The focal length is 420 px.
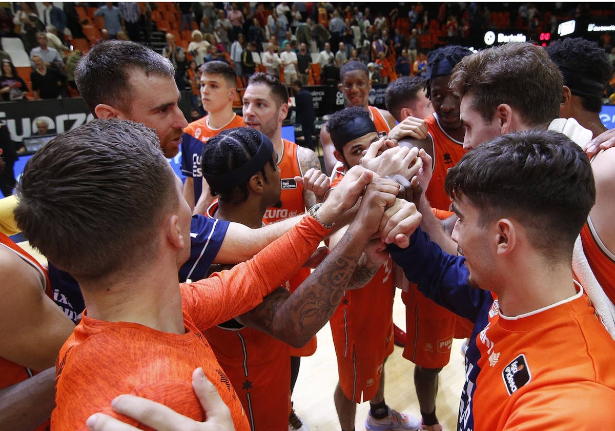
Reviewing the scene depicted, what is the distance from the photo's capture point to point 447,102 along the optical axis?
2709 mm

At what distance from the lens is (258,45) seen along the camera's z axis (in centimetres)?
1361

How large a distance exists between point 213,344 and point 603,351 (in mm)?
1427

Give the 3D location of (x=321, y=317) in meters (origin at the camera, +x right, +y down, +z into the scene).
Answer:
(0.05, 0.38, 1.55)

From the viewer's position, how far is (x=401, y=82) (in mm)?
4137

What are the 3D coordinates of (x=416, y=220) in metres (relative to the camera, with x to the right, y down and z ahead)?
(0.42, 0.02, 1.59)

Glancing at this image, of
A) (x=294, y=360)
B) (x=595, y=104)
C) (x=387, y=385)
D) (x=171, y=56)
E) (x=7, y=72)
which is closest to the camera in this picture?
(x=595, y=104)

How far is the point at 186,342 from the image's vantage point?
103cm

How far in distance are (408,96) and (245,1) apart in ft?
40.0

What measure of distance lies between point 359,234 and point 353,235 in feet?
0.08

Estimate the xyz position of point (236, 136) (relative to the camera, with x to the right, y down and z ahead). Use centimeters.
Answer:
(-33, -37, 193)

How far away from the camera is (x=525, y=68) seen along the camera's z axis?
65.1 inches

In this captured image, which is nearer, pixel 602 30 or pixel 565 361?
pixel 565 361

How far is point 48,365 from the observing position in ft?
4.33

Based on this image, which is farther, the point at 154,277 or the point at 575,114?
the point at 575,114

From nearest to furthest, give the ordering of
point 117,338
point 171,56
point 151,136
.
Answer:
point 117,338 < point 151,136 < point 171,56

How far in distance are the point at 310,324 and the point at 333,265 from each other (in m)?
0.24

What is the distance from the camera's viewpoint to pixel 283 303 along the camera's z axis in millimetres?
1597

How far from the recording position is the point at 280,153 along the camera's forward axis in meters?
3.49

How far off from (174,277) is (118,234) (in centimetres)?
22

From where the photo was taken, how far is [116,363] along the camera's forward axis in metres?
0.88

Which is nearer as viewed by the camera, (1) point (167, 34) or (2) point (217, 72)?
(2) point (217, 72)

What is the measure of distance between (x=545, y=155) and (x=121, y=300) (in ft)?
3.79
